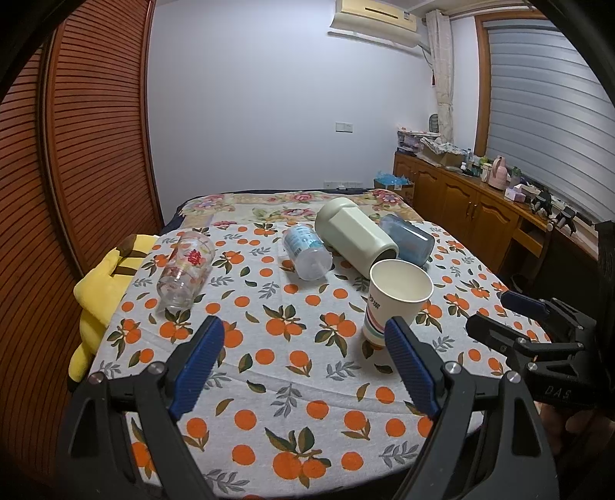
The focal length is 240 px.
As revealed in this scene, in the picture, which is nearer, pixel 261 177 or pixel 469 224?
pixel 469 224

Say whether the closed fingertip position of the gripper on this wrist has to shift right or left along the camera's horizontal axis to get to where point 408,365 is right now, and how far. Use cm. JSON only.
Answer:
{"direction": "right", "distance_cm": 4.2}

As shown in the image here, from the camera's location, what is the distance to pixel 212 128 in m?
1.778

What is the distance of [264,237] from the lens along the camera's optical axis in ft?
1.492

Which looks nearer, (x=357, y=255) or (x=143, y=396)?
(x=143, y=396)

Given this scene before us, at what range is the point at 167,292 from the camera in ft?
0.864

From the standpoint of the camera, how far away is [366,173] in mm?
2314

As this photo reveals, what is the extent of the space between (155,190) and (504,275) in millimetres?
2214

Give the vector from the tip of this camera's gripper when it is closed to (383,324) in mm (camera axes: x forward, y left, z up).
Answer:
(96, -80, -36)

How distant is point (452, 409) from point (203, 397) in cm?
21.9

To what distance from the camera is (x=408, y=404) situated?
0.187 m

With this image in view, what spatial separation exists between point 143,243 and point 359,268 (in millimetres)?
587

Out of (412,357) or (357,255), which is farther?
(357,255)

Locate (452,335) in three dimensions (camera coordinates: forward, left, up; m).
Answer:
(0.259, -0.196, -0.107)

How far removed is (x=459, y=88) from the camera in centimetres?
146.7

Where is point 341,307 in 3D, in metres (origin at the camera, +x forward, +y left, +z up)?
(0.306, -0.047, -0.068)

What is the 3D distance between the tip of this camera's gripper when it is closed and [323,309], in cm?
17.7

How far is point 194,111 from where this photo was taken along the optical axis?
164.6 cm

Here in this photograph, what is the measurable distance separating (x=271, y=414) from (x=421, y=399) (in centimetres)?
16.5

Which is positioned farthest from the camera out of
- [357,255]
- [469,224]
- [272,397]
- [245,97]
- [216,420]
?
[245,97]

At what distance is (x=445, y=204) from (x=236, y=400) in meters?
1.904

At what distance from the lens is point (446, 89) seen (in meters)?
1.531

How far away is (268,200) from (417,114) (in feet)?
6.396

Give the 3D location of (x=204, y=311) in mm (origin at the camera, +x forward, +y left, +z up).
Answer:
(284, 133, -73)

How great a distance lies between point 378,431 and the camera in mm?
166

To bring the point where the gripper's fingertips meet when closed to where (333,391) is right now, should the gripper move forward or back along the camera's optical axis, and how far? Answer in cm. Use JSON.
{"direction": "forward", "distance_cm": 7.4}

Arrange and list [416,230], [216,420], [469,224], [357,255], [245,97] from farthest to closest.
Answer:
[245,97]
[469,224]
[416,230]
[357,255]
[216,420]
